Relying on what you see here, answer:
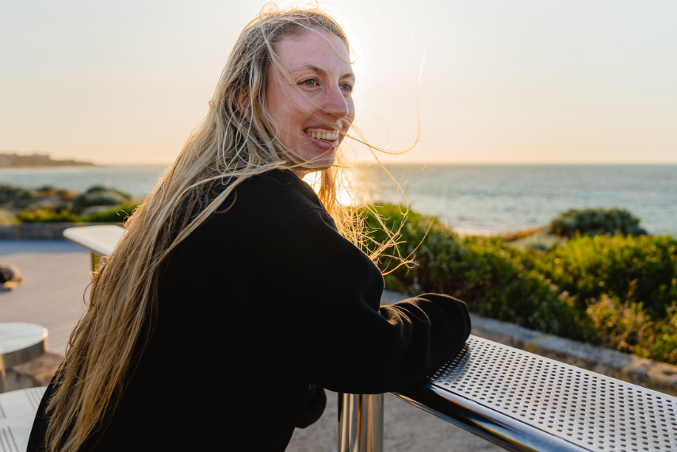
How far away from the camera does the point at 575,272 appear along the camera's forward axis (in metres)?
4.85

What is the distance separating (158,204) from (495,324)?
10.1 feet

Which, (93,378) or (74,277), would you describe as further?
(74,277)

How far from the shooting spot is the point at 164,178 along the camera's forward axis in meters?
1.35

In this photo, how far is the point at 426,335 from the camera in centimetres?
102

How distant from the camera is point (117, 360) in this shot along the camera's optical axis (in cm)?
105

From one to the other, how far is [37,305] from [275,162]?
574 cm

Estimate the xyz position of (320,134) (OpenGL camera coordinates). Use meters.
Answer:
(-0.05, 0.26, -1.34)

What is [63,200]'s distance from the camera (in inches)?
1025

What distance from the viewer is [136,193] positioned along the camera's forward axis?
62734 mm

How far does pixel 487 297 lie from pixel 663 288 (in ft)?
5.00

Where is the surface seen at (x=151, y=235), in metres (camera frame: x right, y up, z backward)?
(-0.43, -0.02, -1.08)

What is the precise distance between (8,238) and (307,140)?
11.4 m

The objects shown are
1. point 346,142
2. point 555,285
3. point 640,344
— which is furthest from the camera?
point 555,285

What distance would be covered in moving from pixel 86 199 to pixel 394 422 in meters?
20.2

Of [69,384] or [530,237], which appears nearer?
[69,384]

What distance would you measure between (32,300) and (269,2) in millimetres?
5790

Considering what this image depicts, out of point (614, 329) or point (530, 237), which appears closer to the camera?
point (614, 329)

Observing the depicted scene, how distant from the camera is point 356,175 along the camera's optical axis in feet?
5.92

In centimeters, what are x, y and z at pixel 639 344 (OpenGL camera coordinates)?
(222, -87, -346)

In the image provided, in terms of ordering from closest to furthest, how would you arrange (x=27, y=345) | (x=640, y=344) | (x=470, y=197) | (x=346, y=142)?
(x=346, y=142), (x=27, y=345), (x=640, y=344), (x=470, y=197)

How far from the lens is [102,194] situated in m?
20.2

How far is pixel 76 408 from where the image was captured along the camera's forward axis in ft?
3.73
